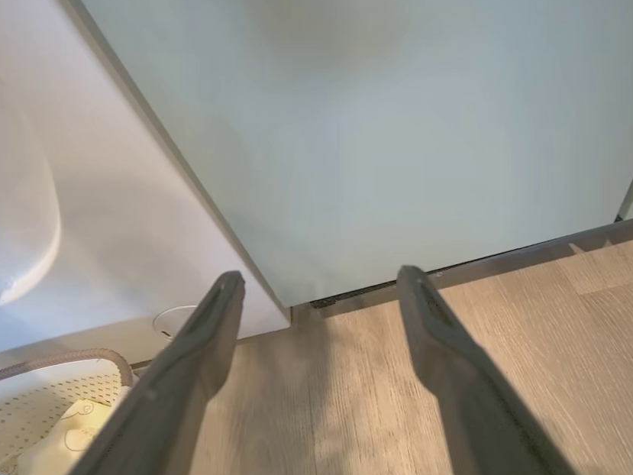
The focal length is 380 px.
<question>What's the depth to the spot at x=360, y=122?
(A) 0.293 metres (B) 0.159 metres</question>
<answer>A</answer>
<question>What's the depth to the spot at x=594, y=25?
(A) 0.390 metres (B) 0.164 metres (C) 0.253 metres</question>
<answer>C</answer>
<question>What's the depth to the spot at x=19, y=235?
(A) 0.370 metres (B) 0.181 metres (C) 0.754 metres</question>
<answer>A</answer>
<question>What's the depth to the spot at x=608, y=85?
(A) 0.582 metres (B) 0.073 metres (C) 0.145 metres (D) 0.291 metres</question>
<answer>D</answer>
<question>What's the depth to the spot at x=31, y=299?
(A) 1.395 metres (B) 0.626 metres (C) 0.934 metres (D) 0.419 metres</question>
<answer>D</answer>
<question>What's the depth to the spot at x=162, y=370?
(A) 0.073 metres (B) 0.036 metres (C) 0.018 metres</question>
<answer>A</answer>
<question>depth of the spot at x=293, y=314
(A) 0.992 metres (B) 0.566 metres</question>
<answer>B</answer>
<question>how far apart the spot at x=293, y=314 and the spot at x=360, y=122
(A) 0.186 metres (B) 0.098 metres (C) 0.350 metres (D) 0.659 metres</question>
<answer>C</answer>
